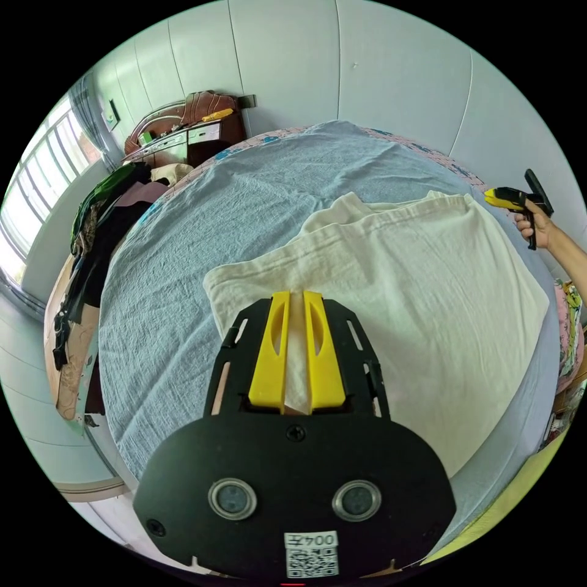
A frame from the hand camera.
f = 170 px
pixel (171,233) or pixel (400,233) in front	pixel (400,233)
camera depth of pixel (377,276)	23.1 centimeters
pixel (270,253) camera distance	25.4 centimeters
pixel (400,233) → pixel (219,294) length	31.4 centimeters
